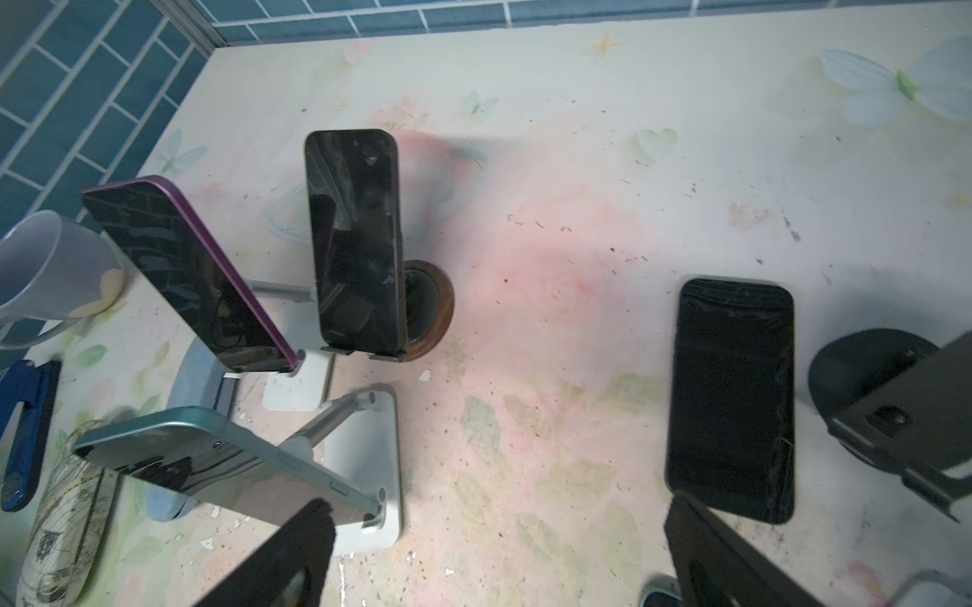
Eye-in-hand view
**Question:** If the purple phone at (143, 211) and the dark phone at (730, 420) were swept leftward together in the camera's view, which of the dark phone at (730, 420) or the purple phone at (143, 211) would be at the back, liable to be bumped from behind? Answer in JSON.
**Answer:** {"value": "the dark phone"}

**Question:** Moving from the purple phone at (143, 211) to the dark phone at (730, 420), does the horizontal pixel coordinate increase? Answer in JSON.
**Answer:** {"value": "yes"}

